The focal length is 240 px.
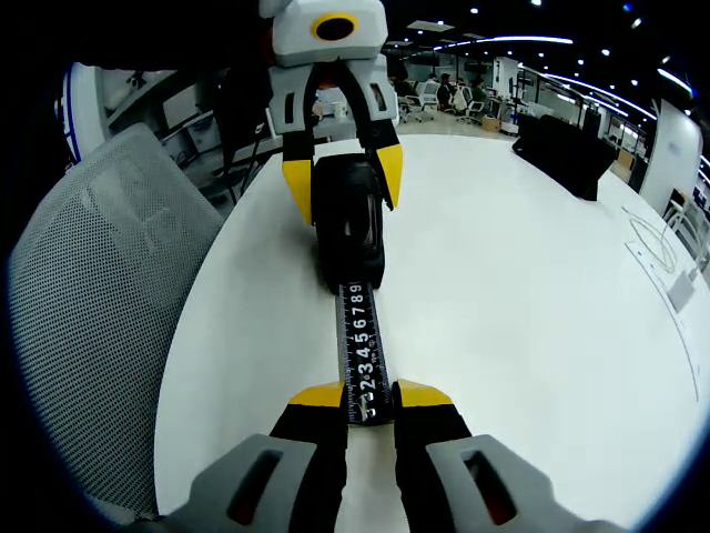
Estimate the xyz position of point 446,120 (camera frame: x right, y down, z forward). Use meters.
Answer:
(1.641, -3.033, 3.767)

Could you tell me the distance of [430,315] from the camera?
155 millimetres

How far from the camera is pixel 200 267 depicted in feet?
0.763

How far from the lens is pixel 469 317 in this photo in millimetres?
151

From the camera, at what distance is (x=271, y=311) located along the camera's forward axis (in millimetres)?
169

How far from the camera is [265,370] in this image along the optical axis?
0.136 m

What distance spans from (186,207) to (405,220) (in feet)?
0.866

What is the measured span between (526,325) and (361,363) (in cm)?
12.1

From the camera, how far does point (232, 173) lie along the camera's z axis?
1.296 m

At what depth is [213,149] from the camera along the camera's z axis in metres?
1.028

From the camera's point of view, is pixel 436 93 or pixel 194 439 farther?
pixel 436 93

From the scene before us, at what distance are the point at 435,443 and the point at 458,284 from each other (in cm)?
13.5

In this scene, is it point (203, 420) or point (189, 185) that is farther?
point (189, 185)

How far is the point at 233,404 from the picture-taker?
11.8 cm

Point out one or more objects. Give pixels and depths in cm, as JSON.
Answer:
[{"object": "blade", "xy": [357, 334], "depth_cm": 14.0}]

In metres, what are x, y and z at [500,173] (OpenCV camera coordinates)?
(0.227, -0.164, 0.318)

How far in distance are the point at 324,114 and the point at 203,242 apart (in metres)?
1.065

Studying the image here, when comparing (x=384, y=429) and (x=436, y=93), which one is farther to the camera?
(x=436, y=93)
